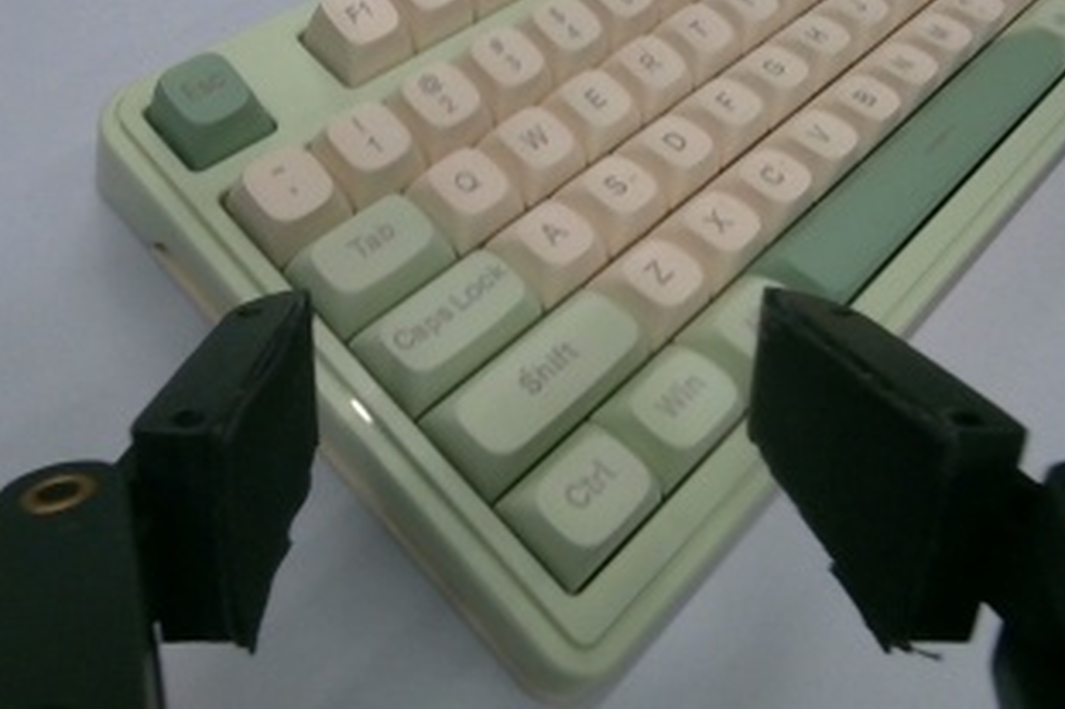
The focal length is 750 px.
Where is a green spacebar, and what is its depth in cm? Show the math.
Position in the image: (840, 241)
Edge pixels: (891, 138), (947, 194)
Size in pixels = sqrt((947 - 891)^2 + (194 - 138)^2) = 79 px
Actual size: about 1.7 cm
Distance from the camera = focal length * actual size / size in pixels = 750 * 1.7 / 79 = 16.1 cm
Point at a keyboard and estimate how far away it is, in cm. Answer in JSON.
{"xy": [683, 97], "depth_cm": 17.1}
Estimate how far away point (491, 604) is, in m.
0.12
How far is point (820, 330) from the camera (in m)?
0.08
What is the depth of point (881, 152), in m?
0.17
